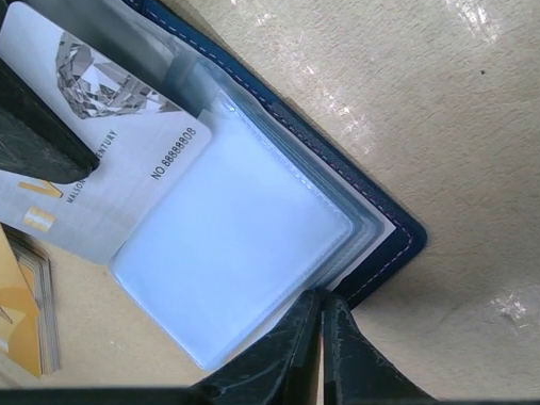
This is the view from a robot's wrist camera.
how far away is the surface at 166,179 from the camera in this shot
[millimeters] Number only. 150
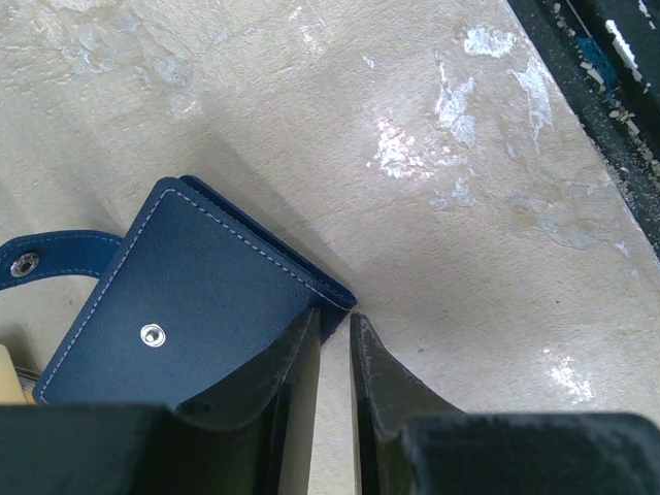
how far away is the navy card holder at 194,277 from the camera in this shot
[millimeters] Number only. 148
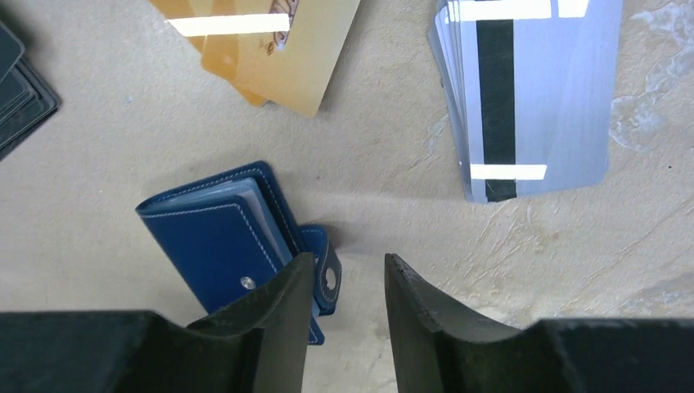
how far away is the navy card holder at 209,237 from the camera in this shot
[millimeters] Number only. 173
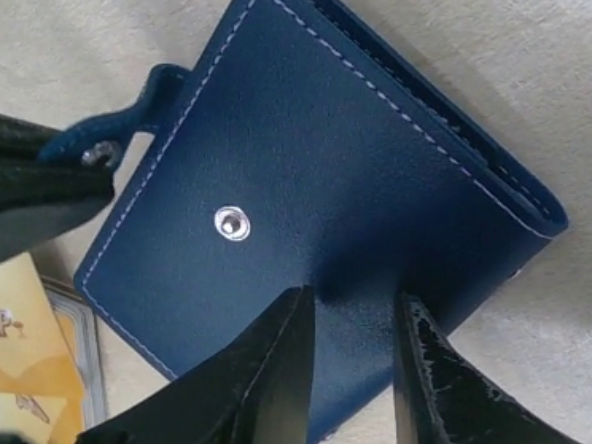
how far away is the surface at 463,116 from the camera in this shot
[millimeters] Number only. 133
